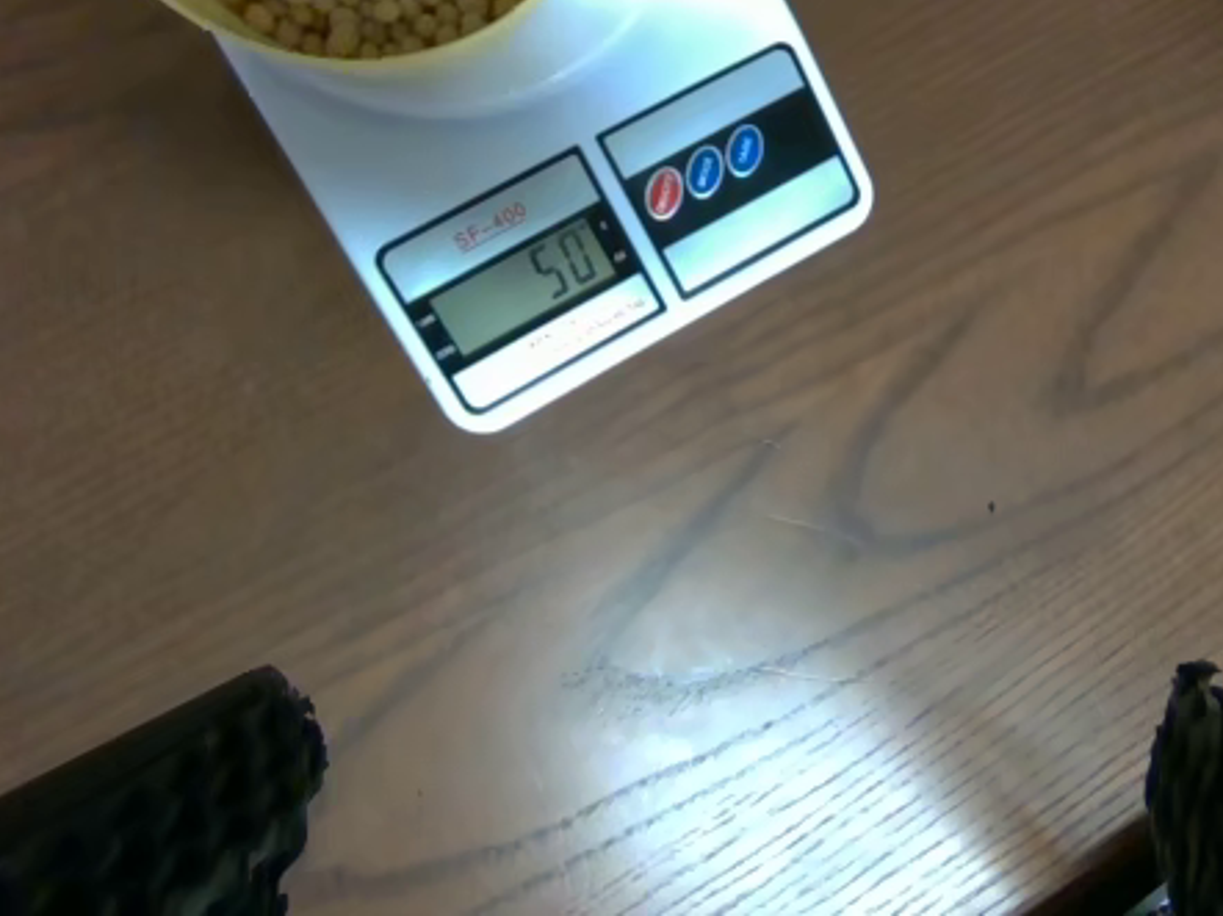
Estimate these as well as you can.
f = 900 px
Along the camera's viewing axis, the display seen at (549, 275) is 11 inches out.
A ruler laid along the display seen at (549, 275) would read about 2 inches.
